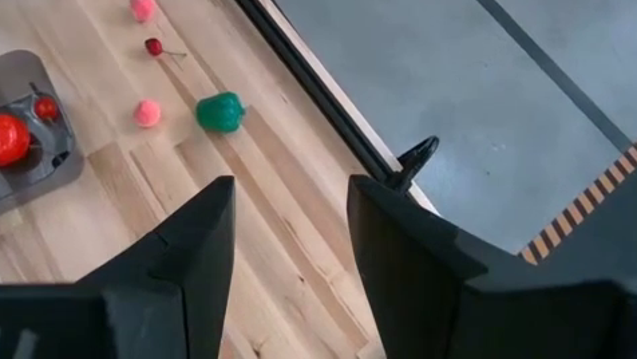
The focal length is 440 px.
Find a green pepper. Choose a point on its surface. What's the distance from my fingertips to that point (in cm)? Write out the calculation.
Where the fingertips would meet: at (298, 193), depth: about 10.9 cm
Green pepper: at (218, 109), depth: about 51.0 cm
Ahead = object depth - fingertip depth = 51.0 - 10.9 = 40.1 cm
Right of the fingertips: about -5.4 cm
Down from the fingertips: about -3.0 cm
Distance = sqrt(ahead^2 + right^2 + down^2) = sqrt(40.1^2 + (-5.4)^2 + (-3.0)^2) = 40.6 cm
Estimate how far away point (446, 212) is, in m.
1.454
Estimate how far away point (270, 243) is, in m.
0.498
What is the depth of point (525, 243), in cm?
144.9
